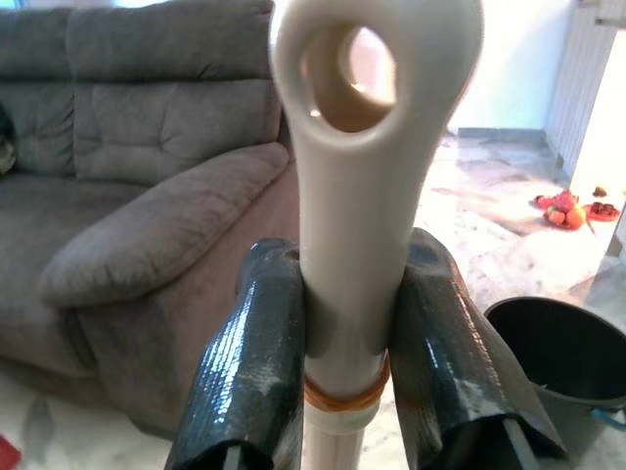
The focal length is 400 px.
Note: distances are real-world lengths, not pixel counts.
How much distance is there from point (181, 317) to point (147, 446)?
0.379 meters

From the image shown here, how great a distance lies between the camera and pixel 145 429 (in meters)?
0.908

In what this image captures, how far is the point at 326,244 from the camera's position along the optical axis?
0.070m

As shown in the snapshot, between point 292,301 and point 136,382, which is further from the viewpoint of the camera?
point 136,382

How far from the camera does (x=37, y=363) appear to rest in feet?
2.734

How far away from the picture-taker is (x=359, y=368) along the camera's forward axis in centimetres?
9.0

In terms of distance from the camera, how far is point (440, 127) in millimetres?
63

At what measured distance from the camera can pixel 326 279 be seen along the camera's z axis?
0.074m

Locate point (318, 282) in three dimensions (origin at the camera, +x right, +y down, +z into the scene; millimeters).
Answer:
(0, 9, 76)

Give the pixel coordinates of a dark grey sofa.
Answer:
[128,187]

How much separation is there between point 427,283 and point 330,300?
0.73 inches

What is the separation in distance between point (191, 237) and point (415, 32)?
0.728 meters

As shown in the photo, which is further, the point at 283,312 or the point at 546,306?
the point at 546,306

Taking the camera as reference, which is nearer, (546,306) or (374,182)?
(374,182)

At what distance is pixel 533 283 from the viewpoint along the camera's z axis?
4.472 ft

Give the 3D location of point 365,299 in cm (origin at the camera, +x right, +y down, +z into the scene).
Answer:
(0.9, 1.3, 7.6)

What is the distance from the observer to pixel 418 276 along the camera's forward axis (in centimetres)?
7.5

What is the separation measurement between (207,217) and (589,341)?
0.830 meters
